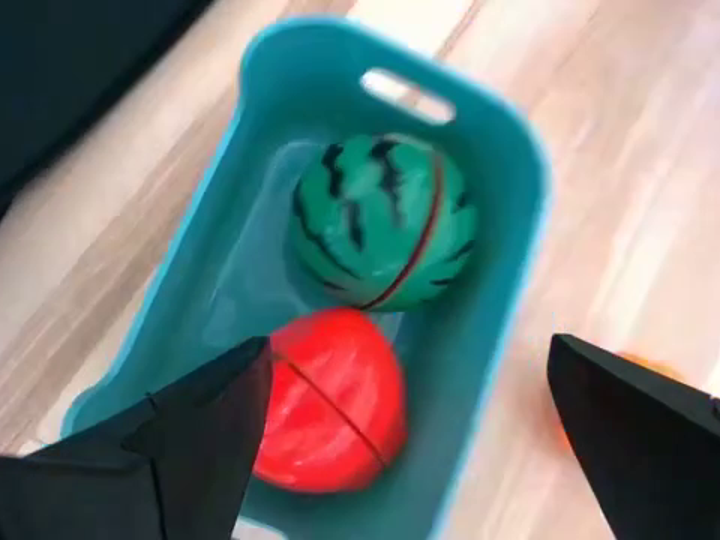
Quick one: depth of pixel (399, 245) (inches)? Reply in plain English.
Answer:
5.4 inches.
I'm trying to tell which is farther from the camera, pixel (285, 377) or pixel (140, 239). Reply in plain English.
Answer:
pixel (140, 239)
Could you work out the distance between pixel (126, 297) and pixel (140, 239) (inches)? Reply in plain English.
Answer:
approx 0.9 inches
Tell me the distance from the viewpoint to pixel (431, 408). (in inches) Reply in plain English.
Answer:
Maybe 5.9 inches.
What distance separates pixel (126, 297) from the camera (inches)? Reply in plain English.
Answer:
The camera is 6.9 inches from pixel (126, 297).
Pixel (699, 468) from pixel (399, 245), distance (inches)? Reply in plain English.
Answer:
They're about 3.5 inches apart.
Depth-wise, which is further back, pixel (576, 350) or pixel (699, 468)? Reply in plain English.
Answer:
Pixel (576, 350).
